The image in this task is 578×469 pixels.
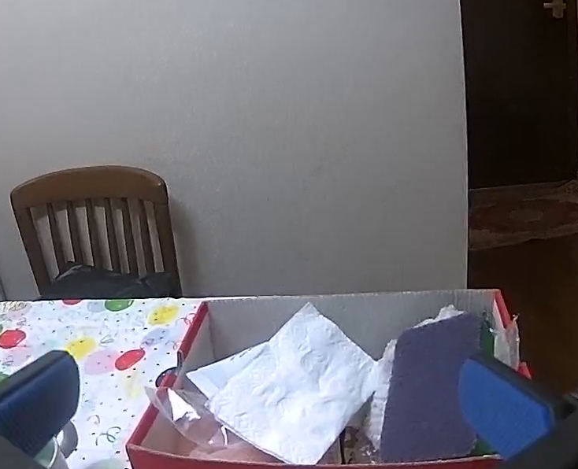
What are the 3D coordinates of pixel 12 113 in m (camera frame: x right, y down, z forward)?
(-0.694, -0.302, 1.339)

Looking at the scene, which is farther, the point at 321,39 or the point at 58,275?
the point at 58,275

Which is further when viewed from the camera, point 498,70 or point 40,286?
point 498,70

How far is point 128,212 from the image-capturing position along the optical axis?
54.79 inches

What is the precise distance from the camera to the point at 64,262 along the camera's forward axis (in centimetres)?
147.0

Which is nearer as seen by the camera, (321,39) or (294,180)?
(321,39)

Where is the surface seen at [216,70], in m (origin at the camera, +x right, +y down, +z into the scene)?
(-0.167, -0.378, 1.312)

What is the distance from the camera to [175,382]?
1.462 feet

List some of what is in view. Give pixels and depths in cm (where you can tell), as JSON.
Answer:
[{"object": "wooden chair", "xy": [97, 228], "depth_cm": 143.7}, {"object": "purple sponge", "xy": [427, 393], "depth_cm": 37.2}, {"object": "small pale cup", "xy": [57, 452]}, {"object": "red shoebox", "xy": [207, 464], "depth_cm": 34.8}]

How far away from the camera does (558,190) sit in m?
2.939

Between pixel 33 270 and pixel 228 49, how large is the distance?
764mm

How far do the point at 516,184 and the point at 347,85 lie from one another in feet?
6.685

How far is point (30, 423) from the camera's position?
0.102m

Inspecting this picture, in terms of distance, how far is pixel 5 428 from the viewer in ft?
0.302

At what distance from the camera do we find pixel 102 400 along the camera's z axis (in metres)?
0.581

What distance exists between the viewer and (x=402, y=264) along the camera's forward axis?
149.8 centimetres

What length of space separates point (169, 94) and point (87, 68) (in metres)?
0.211

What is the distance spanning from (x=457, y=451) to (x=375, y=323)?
0.642 feet
